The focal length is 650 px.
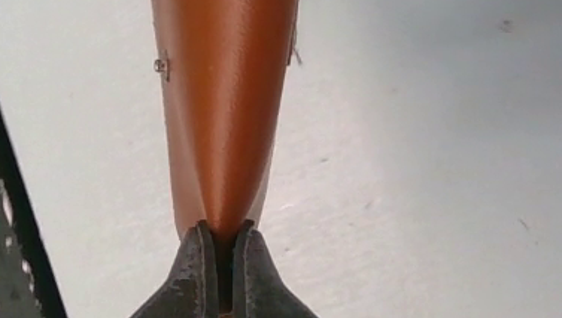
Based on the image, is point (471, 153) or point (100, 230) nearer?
point (471, 153)

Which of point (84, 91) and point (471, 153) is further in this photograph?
point (84, 91)

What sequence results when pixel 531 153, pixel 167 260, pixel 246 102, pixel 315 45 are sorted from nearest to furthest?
pixel 246 102, pixel 531 153, pixel 315 45, pixel 167 260

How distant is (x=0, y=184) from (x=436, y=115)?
23.4 cm

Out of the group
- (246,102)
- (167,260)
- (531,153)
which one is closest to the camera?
(246,102)

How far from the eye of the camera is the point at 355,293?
0.271m

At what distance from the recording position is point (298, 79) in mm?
276

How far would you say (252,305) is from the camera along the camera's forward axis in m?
0.096

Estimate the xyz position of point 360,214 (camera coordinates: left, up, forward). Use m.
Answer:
(-0.032, -0.023, 0.269)

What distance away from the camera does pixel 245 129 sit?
0.128m

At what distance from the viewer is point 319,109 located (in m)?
0.273

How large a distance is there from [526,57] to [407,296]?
0.102 metres

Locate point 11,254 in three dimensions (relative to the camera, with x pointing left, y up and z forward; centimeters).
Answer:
(14.9, -5.3, 34.3)

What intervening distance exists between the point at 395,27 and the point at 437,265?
9.5 cm

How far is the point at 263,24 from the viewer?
0.397 ft

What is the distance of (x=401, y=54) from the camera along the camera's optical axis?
0.851 feet

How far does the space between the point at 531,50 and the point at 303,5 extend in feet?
0.300

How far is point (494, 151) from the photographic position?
0.248m

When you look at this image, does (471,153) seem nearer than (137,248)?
Yes

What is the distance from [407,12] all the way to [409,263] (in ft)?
0.326

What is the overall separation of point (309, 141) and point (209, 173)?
0.484 feet

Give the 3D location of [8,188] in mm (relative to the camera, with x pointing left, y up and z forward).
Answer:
(151, -16, 344)

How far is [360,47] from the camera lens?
0.266m
